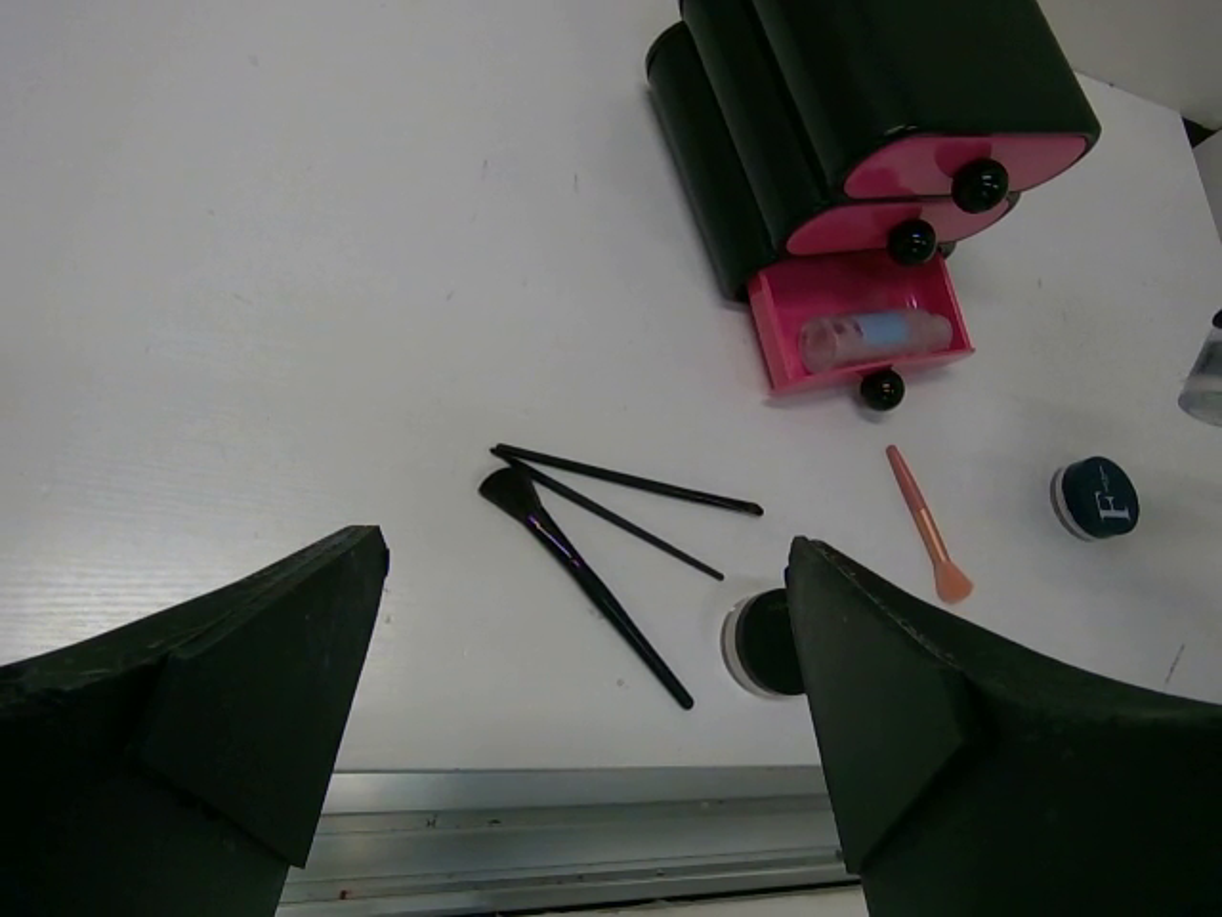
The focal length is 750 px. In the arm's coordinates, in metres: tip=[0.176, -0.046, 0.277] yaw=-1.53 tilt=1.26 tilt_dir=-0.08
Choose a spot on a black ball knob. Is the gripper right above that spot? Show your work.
Black ball knob: at (982, 182)
Where the gripper would land: (414, 668)
Offset right in the image: about 0.269 m
Offset up in the image: about 0.261 m
Image right, in the arm's axes = (cos(yaw), sin(yaw)) = (cos(-1.53), sin(-1.53)) = (0.041, -0.999)
Image up, in the arm's axes = (-sin(yaw), cos(yaw)) = (0.999, 0.041)
Move = offset right * image right + offset up * image up = 0.269 * (0.041, -0.999) + 0.261 * (0.999, 0.041) = (0.272, -0.258) m
New position = tip + move = (0.176, -0.046) + (0.272, -0.258) = (0.448, -0.304) m
Length of the move = sqrt(0.272^2 + (-0.258)^2) = 0.375 m
Lined up (within 0.02 m)? 0.375 >= 0.02, so no
